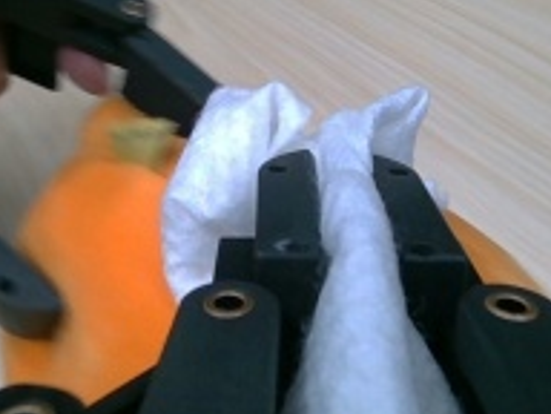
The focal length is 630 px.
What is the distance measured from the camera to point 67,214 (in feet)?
0.400

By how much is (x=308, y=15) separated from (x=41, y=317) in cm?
28.7

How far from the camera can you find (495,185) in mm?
254

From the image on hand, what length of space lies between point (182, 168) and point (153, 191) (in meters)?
0.012

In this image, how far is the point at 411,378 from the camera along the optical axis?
0.067 meters

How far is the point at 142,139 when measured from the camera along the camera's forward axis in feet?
0.462

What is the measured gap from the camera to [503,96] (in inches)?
11.37

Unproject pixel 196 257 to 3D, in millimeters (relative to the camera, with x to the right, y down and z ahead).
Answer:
(-13, 8, 103)

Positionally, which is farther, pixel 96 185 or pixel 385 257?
pixel 96 185

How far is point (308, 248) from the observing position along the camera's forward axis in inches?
3.08

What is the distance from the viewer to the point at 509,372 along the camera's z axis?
60mm

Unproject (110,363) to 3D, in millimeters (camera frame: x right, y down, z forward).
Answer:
(-25, 24, 97)

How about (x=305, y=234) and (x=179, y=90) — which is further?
(x=179, y=90)

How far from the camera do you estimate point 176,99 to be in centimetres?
14.7

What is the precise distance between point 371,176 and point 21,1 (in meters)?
0.110

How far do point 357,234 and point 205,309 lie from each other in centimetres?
2.5

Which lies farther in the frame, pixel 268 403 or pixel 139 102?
pixel 139 102

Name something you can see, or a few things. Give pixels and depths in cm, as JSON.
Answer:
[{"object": "white wipe", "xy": [351, 386], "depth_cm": 6.4}]
